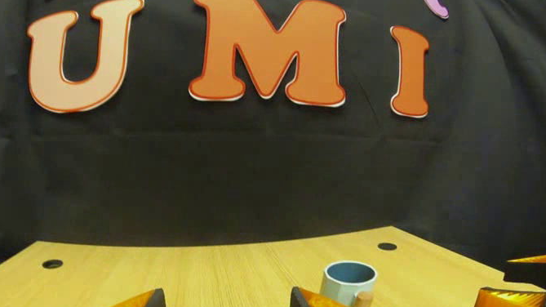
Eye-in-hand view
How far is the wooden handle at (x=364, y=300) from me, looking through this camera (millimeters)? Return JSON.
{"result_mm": 245}

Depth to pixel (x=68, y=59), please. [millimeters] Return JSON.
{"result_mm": 418}

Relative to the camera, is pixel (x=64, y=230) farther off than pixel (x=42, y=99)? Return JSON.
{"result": true}

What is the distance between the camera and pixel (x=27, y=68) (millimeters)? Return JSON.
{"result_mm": 389}

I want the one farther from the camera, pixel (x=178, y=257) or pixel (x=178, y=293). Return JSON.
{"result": "pixel (x=178, y=257)"}

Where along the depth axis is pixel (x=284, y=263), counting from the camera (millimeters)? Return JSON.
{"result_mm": 487}

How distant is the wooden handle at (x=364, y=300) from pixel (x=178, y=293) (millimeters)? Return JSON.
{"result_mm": 287}

